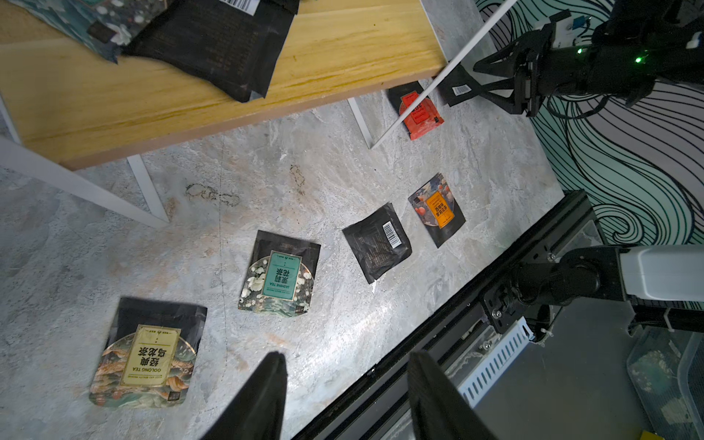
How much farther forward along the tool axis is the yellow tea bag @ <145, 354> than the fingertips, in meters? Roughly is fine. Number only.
0.10
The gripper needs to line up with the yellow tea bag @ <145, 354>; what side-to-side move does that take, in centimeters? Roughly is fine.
left by 20
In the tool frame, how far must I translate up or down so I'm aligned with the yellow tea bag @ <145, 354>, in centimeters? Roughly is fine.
down by 13
